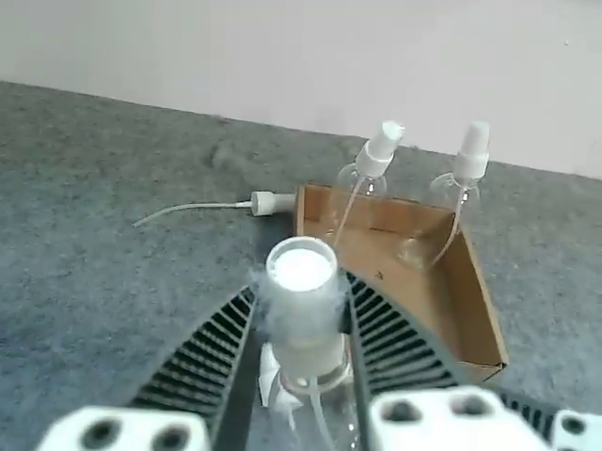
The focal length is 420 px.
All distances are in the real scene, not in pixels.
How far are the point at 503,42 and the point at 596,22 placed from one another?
0.091 m

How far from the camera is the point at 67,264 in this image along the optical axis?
0.926ft

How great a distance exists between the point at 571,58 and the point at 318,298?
0.485 metres

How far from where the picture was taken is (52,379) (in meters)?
0.240

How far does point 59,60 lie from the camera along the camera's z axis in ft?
1.345

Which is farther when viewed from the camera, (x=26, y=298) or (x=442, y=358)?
(x=26, y=298)

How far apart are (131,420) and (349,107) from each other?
454 millimetres

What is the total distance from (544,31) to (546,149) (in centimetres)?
15.5

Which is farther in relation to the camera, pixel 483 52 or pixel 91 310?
pixel 483 52

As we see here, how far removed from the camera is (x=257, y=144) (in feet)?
1.300

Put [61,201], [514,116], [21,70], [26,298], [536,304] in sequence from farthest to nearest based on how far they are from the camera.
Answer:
1. [514,116]
2. [21,70]
3. [536,304]
4. [61,201]
5. [26,298]

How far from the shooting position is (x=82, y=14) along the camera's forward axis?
412 millimetres

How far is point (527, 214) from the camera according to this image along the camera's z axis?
42.1 cm

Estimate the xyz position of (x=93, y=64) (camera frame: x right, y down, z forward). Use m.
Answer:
(-0.205, -0.159, 0.425)

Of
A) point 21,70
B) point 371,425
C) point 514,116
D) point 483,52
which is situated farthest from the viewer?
point 514,116

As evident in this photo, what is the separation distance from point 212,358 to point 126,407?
0.021 metres

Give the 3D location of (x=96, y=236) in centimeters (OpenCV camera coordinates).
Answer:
(-14.2, 0.8, 29.8)

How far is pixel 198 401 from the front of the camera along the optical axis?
86 mm

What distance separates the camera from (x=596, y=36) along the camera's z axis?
0.437 m

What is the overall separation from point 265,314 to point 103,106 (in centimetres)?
33.4

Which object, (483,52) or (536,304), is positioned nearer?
(536,304)

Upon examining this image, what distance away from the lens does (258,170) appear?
0.375m

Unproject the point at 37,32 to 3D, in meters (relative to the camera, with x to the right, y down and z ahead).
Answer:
(-0.259, -0.189, 0.418)
